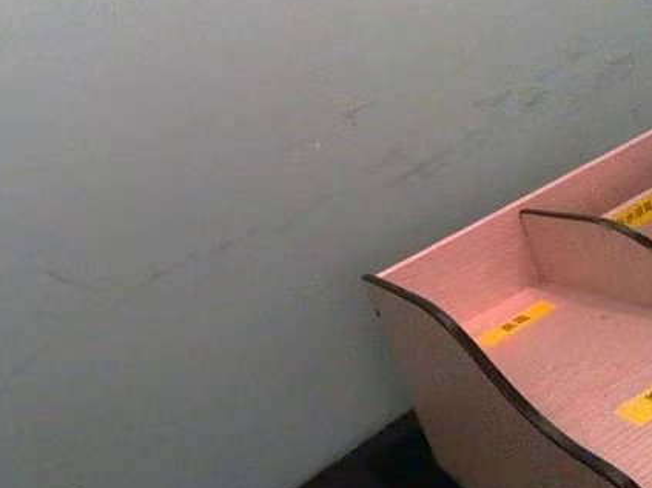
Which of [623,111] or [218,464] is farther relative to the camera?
[623,111]

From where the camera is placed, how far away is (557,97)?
463 millimetres

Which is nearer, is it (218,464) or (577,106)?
(218,464)

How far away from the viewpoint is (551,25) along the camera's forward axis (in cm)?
44.7

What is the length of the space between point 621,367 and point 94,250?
304 mm

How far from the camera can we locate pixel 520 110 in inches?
17.84

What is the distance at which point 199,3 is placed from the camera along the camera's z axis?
1.149 ft

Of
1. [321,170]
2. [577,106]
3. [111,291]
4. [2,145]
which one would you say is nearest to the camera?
[2,145]

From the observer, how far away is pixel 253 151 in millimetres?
383

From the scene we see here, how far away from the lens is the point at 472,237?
397 millimetres

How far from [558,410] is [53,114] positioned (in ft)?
1.046

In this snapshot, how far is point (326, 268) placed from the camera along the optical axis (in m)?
0.422

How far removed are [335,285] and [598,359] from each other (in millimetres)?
170

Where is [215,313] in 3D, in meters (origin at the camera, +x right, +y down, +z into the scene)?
(-0.073, 0.046, 0.399)

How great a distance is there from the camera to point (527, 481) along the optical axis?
30.6 centimetres

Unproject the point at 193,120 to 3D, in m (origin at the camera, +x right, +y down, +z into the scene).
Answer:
(-0.081, -0.075, 0.365)

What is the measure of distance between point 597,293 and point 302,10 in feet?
0.828

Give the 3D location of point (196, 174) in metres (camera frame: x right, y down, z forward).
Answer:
(-0.081, -0.043, 0.373)

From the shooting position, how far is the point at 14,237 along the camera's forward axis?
1.117ft

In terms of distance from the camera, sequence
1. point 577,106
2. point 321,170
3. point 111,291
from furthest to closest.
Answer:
point 577,106, point 321,170, point 111,291

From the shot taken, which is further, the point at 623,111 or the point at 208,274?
the point at 623,111

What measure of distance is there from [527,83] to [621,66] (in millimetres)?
90

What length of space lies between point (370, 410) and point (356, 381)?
0.028 m
